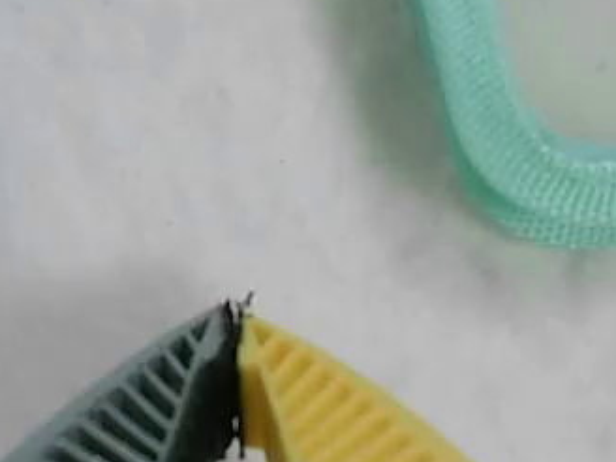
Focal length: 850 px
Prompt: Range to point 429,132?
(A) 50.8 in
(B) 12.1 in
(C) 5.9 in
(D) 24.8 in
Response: C

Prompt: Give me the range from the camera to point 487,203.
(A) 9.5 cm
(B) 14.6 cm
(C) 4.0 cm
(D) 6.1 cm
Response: B

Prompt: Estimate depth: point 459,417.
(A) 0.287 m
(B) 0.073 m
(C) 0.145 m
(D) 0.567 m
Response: C

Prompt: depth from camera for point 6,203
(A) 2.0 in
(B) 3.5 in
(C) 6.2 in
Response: C

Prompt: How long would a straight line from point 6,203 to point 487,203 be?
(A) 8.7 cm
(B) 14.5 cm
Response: A

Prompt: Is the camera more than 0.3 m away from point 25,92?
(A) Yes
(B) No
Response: B

